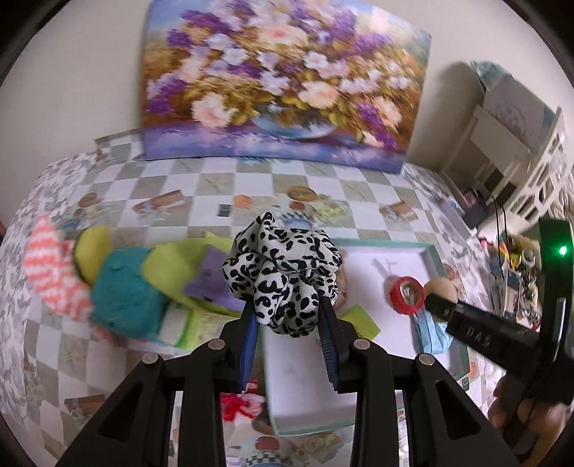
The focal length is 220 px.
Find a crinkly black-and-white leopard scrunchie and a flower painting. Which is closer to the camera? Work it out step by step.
Crinkly black-and-white leopard scrunchie: at (286, 268), depth: about 11.4 cm
Flower painting: at (311, 80), depth: about 32.5 cm
Comparison: 11.4 < 32.5
Closer to the camera: crinkly black-and-white leopard scrunchie
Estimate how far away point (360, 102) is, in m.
0.358
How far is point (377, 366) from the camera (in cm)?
6.3
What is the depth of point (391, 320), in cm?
26.6
